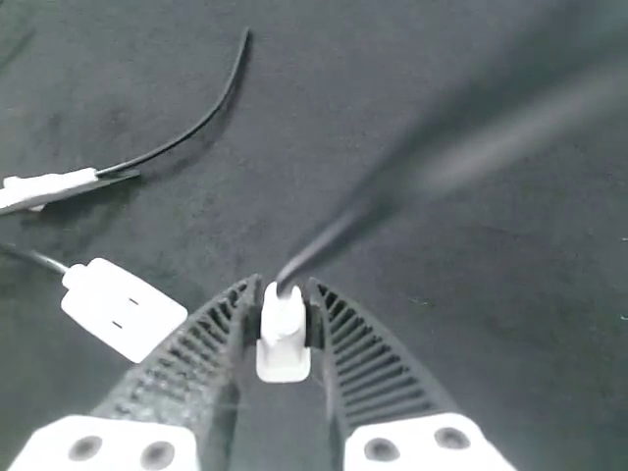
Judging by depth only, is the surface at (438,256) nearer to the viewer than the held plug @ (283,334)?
No.
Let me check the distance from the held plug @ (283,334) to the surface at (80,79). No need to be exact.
I get 0.21 metres.
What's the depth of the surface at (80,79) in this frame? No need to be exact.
About 0.25 metres.
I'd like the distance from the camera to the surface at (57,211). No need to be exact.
Somewhere near 0.23 metres.
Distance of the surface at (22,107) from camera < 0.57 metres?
Yes.
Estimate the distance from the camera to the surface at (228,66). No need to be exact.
0.25 metres, roughly.
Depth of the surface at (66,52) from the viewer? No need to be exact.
Roughly 0.26 metres from the viewpoint.
